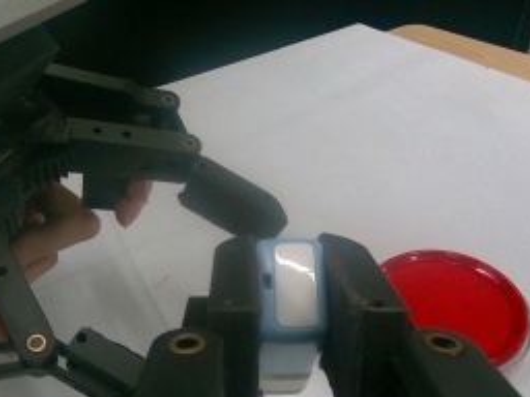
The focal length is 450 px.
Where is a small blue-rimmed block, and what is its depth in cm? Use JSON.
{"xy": [288, 257], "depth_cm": 9.4}
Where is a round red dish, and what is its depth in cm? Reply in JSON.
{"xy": [460, 294], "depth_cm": 22.6}
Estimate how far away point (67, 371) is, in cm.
12.4
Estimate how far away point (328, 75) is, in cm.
46.6
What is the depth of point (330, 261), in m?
0.091
